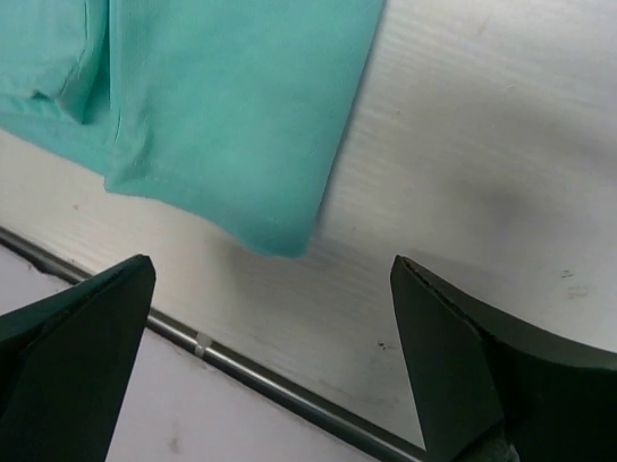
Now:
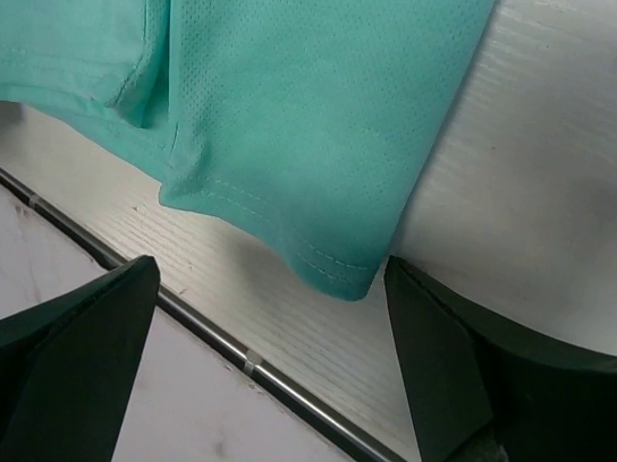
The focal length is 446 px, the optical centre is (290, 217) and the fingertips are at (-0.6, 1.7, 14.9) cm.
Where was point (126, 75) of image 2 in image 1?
[69, 67]
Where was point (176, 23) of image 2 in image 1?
[116, 19]
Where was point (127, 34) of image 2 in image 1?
[67, 32]
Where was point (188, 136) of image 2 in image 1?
[132, 125]
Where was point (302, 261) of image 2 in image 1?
[245, 228]
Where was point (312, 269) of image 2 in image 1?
[255, 234]
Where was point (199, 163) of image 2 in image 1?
[142, 150]
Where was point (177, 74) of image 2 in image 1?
[119, 66]
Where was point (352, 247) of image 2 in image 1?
[287, 209]
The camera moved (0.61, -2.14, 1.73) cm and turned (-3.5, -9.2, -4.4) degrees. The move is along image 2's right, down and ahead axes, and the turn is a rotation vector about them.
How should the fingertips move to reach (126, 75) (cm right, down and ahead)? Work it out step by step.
Same point in image 1: (69, 67)
Lens distortion: small
Without the rotation = (69, 67) rotated by (3.5, 9.2, 4.4) degrees = (161, 33)
Disparity in y = 33 − 75 = -42 px
Pixels from centre = 33 − 217 = -184 px
Depth = (focal length × move down − pixels from centre × move ahead) / disparity = (446 × (-2.14) − (-184) × 1.73) / (-42) = (-954.44 − (-318.32)) / (-42) = -636.12 / (-42) = 15.1 cm
Right of the camera = (x − centre x) × depth / focal length = (126 − 290) × 15.1 / 446 = -5.6 cm
Down from the camera = (y − centre y) × depth / focal length = (75 − 217) × 15.1 / 446 = -4.8 cm
From the fingertips = (right, down, depth) − fingertips = (-5.6, -4.8, 15.1) − (-0.6, 1.7, 14.9) = (-5.0, -6.5, 0.2) cm
If I closed now, would that point be between the fingertips? no
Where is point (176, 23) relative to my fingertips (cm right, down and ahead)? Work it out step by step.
Same point in image 1: (116, 19)
Lens distortion: small
Without the rotation = (116, 19) rotated by (3.5, 9.2, 4.4) degrees = (207, -15)
Disparity in y = -15 − 23 = -38 px
Pixels from centre = -15 − 217 = -232 px
Depth = (focal length × move down − pixels from centre × move ahead) / disparity = (446 × (-2.14) − (-232) × 1.73) / (-38) = (-954.44 − (-401.36)) / (-38) = -553.08 / (-38) = 14.6 cm
Right of the camera = (x − centre x) × depth / focal length = (176 − 290) × 14.6 / 446 = -3.7 cm
Down from the camera = (y − centre y) × depth / focal length = (23 − 217) × 14.6 / 446 = -6.4 cm
From the fingertips = (right, down, depth) − fingertips = (-3.7, -6.4, 14.6) − (-0.6, 1.7, 14.9) = (-3.1, -8.1, -0.3) cm
If I closed now, would that point be between the fingertips? no
